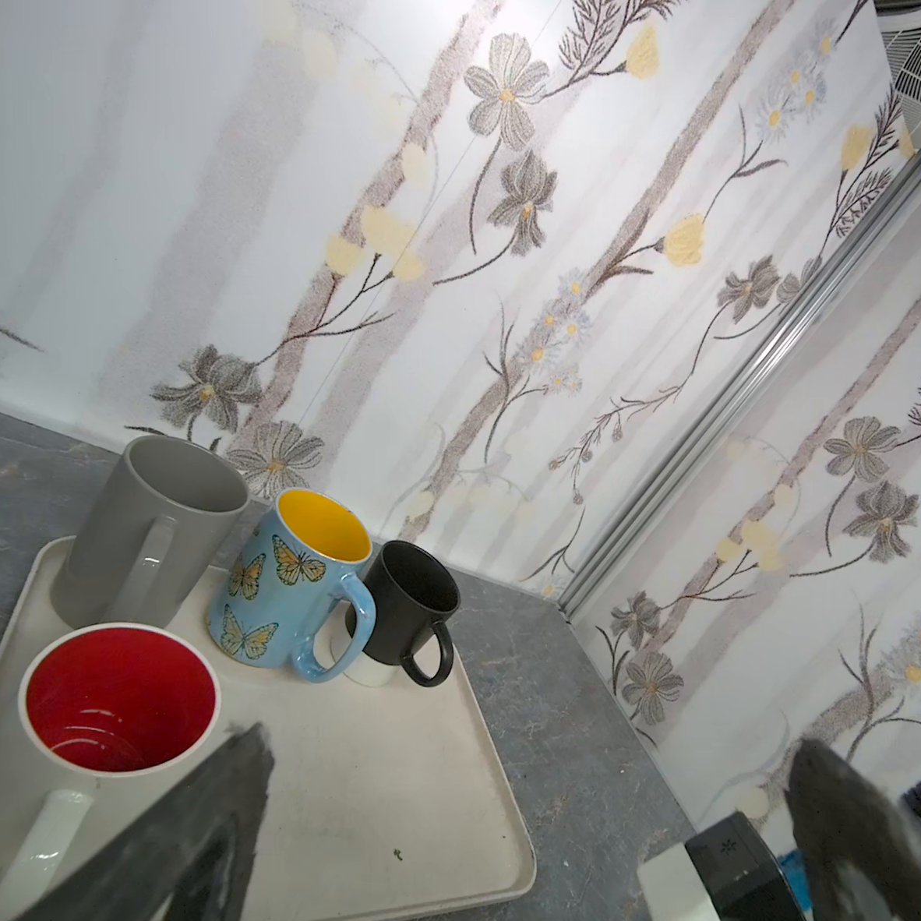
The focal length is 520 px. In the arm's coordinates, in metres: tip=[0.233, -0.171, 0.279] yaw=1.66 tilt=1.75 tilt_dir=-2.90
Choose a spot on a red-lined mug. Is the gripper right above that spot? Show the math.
Red-lined mug: pixel (119, 703)
Where the gripper would land: below the picture
Offset right in the picture ~ -0.102 m
Offset up in the picture ~ 0.174 m
Picture right, in the arm's axes = (cos(yaw), sin(yaw)) = (cos(1.66), sin(1.66)) = (-0.089, 0.996)
Picture up, in the arm's axes = (-sin(yaw), cos(yaw)) = (-0.996, -0.089)
Move = offset right * picture right + offset up * picture up = -0.102 * (-0.089, 0.996) + 0.174 * (-0.996, -0.089) = (-0.164, -0.117) m
Goal = tip + move = (0.233, -0.171) + (-0.164, -0.117) = (0.069, -0.288) m
Distance to move = sqrt((-0.164)**2 + (-0.117)**2) = 0.201 m
Lined up (within 0.02 m)? 0.201 >= 0.02, so no
